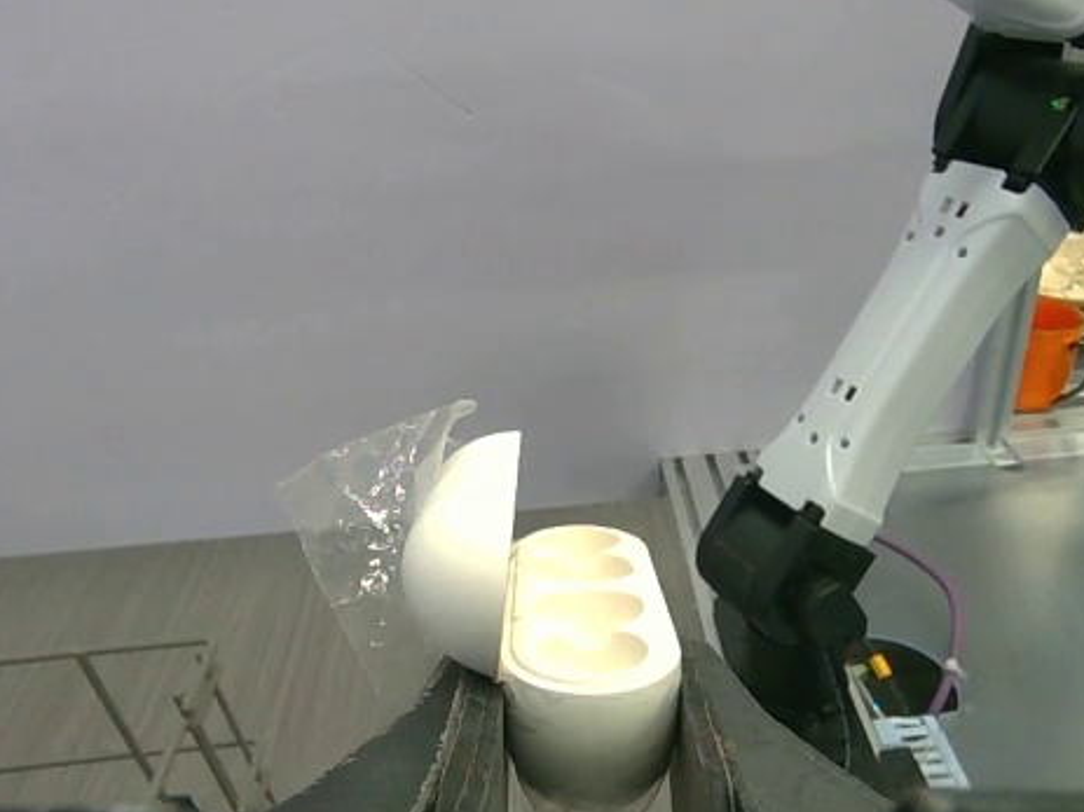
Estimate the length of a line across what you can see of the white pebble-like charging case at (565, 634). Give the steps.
Physical span: about 5.4 cm
Opposite edges: (449, 461), (660, 776)
Span in the image = sqrt((660 - 449)^2 + (776 - 461)^2) = 379 px
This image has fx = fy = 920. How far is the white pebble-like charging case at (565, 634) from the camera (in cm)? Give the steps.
Depth = focal length * physical span / span in the image = 920 * 5.4 / 379 = 13.1 cm
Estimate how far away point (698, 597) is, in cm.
67.5
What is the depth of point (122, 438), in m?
0.771
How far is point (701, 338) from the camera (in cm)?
76.8
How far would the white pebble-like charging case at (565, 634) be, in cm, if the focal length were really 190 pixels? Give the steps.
Depth = focal length * physical span / span in the image = 190 * 5.4 / 379 = 2.7 cm
